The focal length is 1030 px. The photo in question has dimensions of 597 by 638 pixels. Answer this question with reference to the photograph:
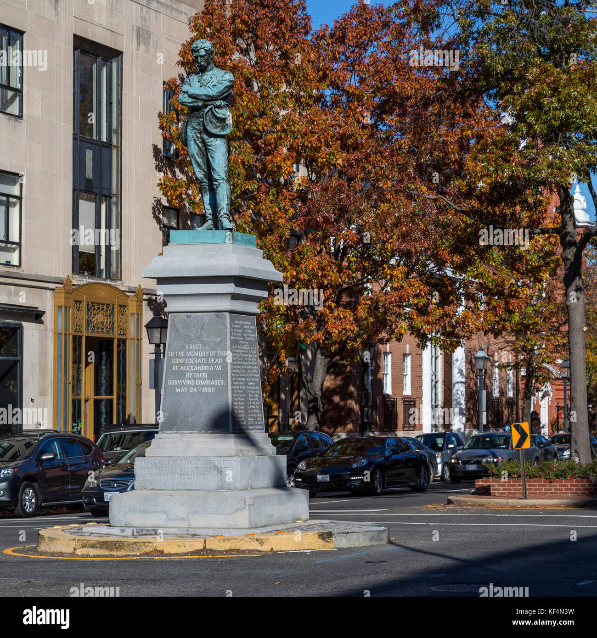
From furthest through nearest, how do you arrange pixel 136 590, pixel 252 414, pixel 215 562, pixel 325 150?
pixel 325 150 → pixel 252 414 → pixel 215 562 → pixel 136 590

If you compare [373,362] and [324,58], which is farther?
[373,362]

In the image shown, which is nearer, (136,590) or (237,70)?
(136,590)

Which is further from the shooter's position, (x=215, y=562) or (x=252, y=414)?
(x=252, y=414)

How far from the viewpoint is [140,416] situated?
3059 cm

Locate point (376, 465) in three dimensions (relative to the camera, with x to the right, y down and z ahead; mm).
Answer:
(1908, 3565, 25109)

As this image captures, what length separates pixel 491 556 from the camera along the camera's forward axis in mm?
11430

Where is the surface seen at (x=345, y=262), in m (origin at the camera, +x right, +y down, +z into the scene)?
(1.40, -1.67, 30.66)

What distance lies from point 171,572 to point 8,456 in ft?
39.3

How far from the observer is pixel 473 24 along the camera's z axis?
21672mm

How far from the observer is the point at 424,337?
90.6 feet

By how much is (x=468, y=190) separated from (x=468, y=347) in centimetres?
2688

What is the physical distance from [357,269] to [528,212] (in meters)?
6.23

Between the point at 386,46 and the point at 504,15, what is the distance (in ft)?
27.6

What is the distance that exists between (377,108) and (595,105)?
1003 centimetres

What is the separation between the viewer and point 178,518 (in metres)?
12.1

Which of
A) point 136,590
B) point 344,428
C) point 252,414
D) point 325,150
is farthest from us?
point 344,428

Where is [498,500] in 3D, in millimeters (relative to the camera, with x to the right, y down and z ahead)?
(3813, 3471, 19688)

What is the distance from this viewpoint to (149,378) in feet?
100

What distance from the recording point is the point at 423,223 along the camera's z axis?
24734 mm

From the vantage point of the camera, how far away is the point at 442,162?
86.1ft

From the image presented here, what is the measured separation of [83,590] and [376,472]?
1672 centimetres

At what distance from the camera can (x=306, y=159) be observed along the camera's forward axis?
28.2 m
